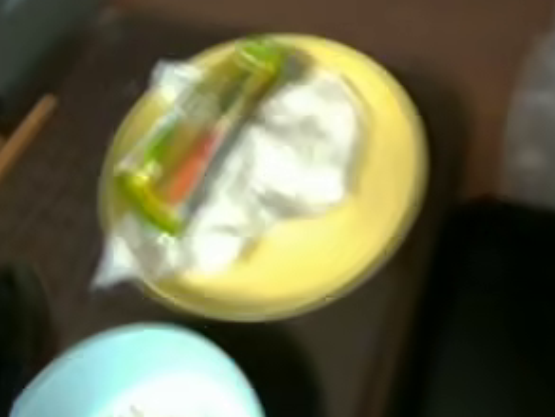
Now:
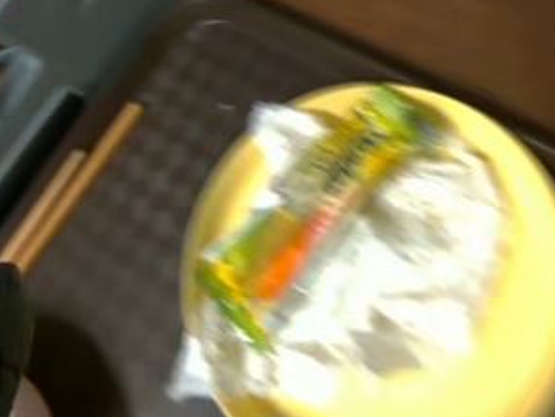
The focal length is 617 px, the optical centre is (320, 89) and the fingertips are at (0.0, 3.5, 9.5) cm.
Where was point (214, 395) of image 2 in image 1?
[141, 275]
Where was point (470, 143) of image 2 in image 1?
[329, 69]
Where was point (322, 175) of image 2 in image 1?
[215, 98]
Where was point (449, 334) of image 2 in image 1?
[327, 194]
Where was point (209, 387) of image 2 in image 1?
[135, 270]
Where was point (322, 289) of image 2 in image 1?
[223, 185]
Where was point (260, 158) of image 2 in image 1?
[163, 102]
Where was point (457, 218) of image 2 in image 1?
[325, 118]
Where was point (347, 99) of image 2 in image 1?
[231, 50]
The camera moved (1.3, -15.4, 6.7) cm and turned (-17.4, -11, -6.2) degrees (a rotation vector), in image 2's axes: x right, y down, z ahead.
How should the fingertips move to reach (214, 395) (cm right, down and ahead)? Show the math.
In image 1: (141, 275)
Lens distortion: small
Corrected for the turn = (141, 275) rotated by (17.4, 11, 6.2) degrees = (261, 66)
Shift in y = 66 - 395 = -329 px
Pixels from centre = 66 - 89 = -23 px
Depth = (focal length * move down - pixels from centre * move ahead) / shift = (617 * (-15.4) - (-23) * 6.7) / (-329) = (-9501.8 - (-154.1)) / (-329) = -9347.7 / (-329) = 28.4 cm
Right of the camera = (x - centre x) * depth / focal length = (214 - 320) * 28.4 / 617 = -4.9 cm
Down from the camera = (y - centre y) * depth / focal length = (395 - 89) * 28.4 / 617 = 14.1 cm
From the fingertips = (right, down, depth) - fingertips = (-4.9, 14.1, 28.4) - (0.0, 3.5, 9.5) = (-4.9, 10.6, 18.9) cm
If I closed now, would that point be between the fingertips? no
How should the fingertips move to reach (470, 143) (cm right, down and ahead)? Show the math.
In image 1: (329, 69)
Lens distortion: small
Corrected for the turn = (329, 69) rotated by (17.4, 11, 6.2) degrees = (467, -121)
Shift in y = -121 - 143 = -264 px
Pixels from centre = -121 - 89 = -210 px
Depth = (focal length * move down - pixels from centre * move ahead) / shift = (617 * (-15.4) - (-210) * 6.7) / (-264) = (-9501.8 - (-1407)) / (-264) = -8094.8 / (-264) = 30.7 cm
Right of the camera = (x - centre x) * depth / focal length = (470 - 320) * 30.7 / 617 = 7.5 cm
Down from the camera = (y - centre y) * depth / focal length = (143 - 89) * 30.7 / 617 = 2.7 cm
From the fingertips = (right, down, depth) - fingertips = (7.5, 2.7, 30.7) - (0.0, 3.5, 9.5) = (7.5, -0.8, 21.2) cm
If I closed now, would that point be between the fingertips? no
